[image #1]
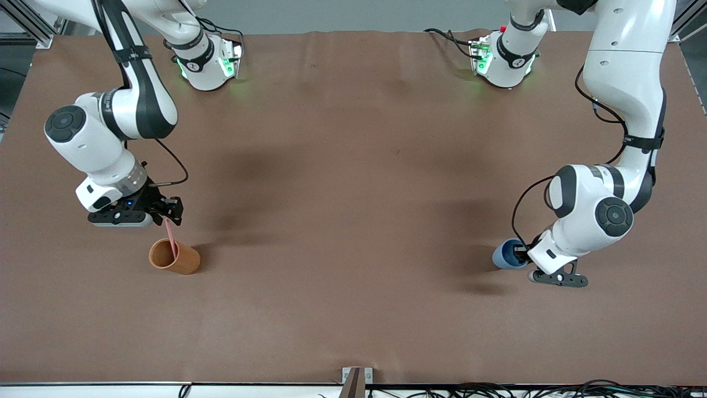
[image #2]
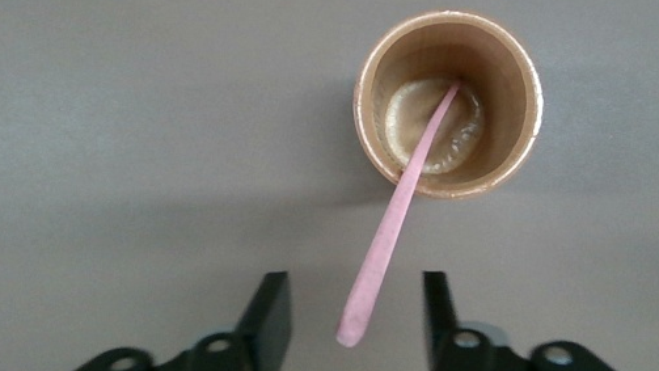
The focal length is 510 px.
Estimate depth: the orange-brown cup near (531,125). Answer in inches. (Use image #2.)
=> 8.0
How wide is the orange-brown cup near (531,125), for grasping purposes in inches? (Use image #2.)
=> 2.9
